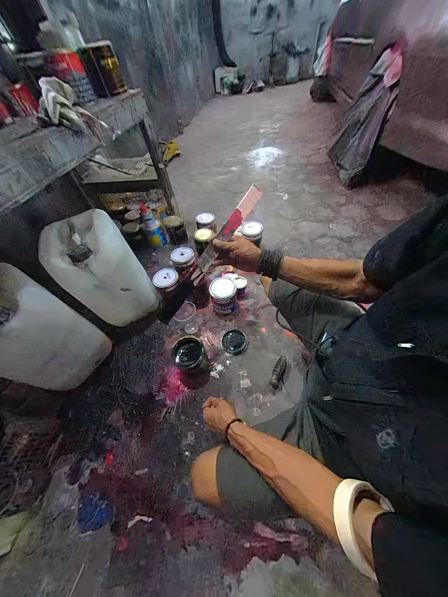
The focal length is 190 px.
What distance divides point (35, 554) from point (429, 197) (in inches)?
84.03

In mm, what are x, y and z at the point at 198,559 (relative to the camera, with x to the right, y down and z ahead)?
(-60, 625, 456)

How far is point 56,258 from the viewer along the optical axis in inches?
21.50

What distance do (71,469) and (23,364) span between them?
13.77 inches

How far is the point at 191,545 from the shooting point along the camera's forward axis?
470 millimetres

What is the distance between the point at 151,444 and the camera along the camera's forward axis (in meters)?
0.593

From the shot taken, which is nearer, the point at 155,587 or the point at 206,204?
the point at 155,587

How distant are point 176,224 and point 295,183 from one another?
41.39 inches

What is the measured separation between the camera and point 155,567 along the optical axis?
453mm

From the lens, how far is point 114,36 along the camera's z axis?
5.228 feet

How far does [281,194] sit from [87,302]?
1.395 meters

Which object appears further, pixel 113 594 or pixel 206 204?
pixel 206 204

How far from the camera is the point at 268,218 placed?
1.234m

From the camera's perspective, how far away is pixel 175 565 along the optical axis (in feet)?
1.492

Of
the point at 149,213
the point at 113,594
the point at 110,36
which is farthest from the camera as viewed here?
the point at 110,36

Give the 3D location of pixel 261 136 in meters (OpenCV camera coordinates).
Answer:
(0.415, -1.812, 2.137)

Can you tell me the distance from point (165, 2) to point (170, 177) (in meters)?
1.166

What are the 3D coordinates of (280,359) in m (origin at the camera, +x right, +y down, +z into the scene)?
(0.201, 0.220, 0.683)

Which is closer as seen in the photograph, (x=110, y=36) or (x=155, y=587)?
(x=155, y=587)

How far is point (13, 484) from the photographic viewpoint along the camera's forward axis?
513mm

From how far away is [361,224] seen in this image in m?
1.152

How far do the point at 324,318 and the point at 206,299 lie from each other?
49.1 cm

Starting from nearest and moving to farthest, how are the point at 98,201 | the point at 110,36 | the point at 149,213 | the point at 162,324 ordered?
the point at 162,324 → the point at 149,213 → the point at 98,201 → the point at 110,36
